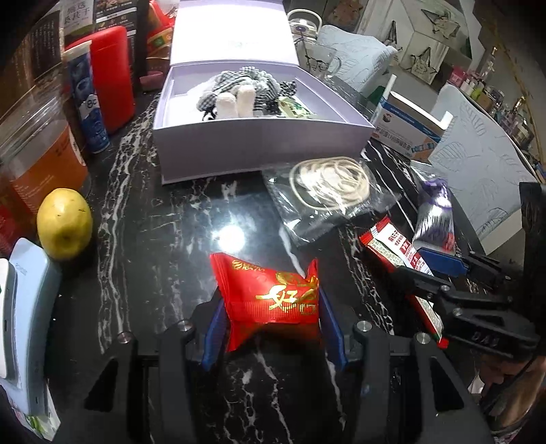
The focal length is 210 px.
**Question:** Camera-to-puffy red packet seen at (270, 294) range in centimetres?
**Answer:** 9.5 cm.

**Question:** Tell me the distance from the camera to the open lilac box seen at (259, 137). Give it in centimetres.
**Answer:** 16.6 cm.

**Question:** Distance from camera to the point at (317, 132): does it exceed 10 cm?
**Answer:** Yes.

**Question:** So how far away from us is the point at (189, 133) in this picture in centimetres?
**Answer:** 14.0 cm.

